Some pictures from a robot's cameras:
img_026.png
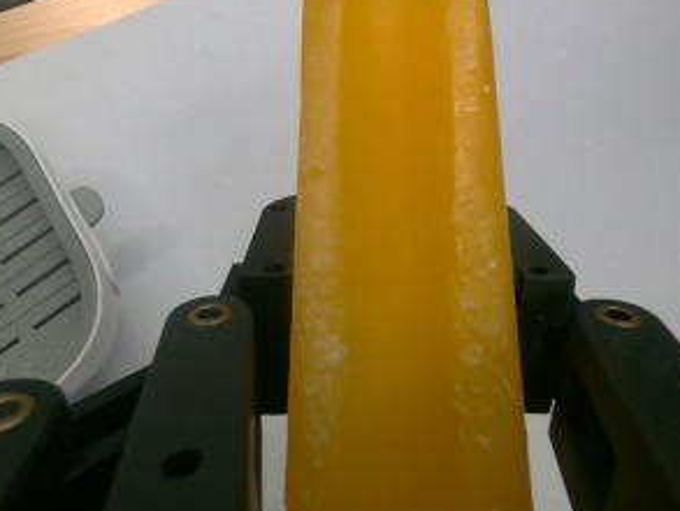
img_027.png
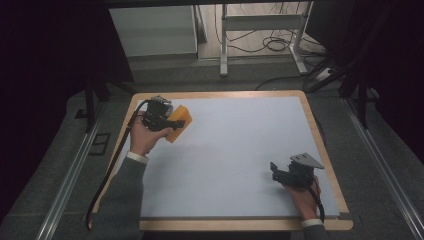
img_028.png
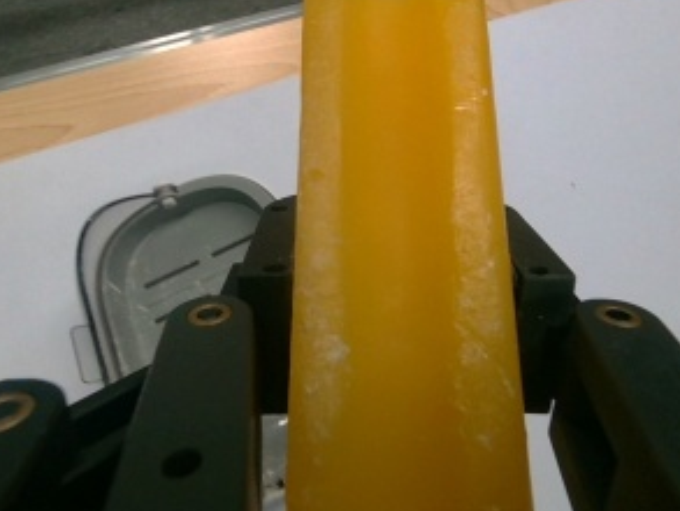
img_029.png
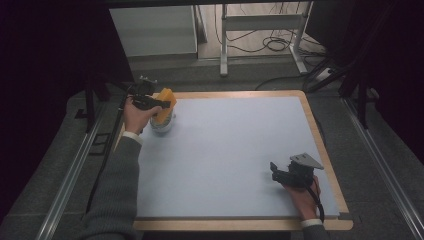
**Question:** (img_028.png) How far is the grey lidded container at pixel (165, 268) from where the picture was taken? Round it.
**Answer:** 22 centimetres

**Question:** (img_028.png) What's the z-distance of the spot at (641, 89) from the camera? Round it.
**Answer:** 33 centimetres

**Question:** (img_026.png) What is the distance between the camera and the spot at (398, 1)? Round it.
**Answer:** 9 centimetres

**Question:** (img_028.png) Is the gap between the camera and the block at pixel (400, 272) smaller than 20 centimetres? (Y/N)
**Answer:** Y

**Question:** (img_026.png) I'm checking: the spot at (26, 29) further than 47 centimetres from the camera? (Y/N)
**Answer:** N

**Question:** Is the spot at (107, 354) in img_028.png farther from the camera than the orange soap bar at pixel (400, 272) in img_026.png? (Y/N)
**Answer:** Y

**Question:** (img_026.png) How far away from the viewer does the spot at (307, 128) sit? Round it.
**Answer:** 8 centimetres

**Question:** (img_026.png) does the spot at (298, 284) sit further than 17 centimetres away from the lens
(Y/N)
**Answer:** N

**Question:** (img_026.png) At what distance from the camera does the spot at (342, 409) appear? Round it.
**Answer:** 7 centimetres

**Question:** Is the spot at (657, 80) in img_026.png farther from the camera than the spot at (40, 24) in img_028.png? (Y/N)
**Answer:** N

